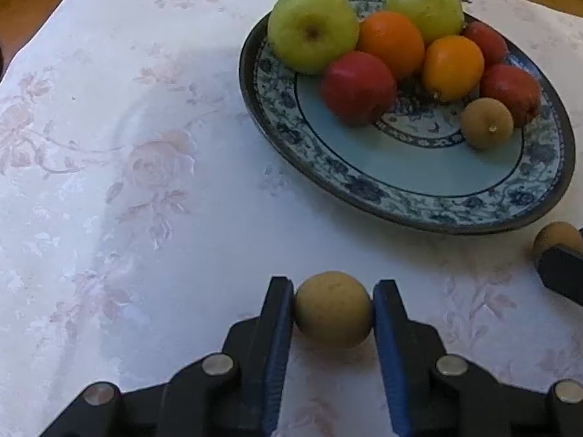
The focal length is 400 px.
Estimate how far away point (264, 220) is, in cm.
14.9
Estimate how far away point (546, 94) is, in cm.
20.2
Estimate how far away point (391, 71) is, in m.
0.181
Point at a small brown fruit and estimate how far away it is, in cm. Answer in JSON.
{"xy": [332, 301], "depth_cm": 11.1}
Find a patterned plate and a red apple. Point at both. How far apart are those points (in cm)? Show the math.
Patterned plate: at (407, 168), depth ≈ 16.8 cm
Red apple: at (357, 87), depth ≈ 15.9 cm
Gap in the image plane ≈ 4.0 cm
Depth gap = 16.8 − 15.9 = 0.9 cm
Distance = √(gap in the image plane² + depth gap²) = √(4.0² + 0.9²) = 4.1 cm
